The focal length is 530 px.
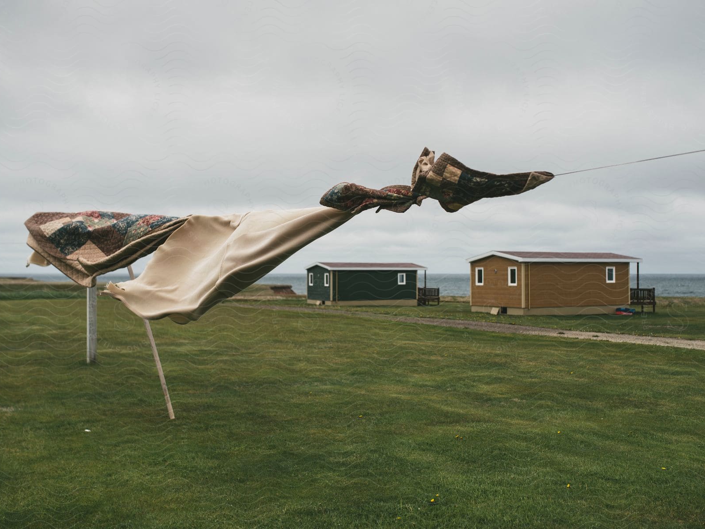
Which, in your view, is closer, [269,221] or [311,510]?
[269,221]

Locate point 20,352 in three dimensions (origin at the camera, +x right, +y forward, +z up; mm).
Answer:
(-6508, 10387, -1719)

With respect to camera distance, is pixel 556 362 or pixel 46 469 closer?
pixel 46 469

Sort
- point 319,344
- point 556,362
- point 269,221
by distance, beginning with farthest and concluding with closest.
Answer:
point 319,344
point 556,362
point 269,221

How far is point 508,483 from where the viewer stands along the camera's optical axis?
13.8ft

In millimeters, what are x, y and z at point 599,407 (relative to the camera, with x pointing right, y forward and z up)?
(3119, 6639, -1799)

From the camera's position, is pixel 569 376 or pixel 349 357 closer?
pixel 569 376

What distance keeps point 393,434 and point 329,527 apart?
204 cm

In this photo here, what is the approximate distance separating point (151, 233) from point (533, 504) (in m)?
3.34

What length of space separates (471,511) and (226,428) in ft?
10.1

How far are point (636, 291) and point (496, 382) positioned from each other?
16.4 metres

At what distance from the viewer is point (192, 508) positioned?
387 cm

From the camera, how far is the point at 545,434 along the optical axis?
544 cm

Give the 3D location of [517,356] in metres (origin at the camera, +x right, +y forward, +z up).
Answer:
(3.25, 10.37, -1.80)

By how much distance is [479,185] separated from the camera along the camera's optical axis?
7.91 ft

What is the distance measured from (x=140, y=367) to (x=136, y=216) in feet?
20.0

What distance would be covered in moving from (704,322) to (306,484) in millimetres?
16120

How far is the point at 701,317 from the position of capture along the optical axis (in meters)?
17.8

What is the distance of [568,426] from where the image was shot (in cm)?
577

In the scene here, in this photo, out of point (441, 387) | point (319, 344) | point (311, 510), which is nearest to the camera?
point (311, 510)

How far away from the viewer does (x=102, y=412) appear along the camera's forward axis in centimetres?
646

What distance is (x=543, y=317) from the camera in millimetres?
19524

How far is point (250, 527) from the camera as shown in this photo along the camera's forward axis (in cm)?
359
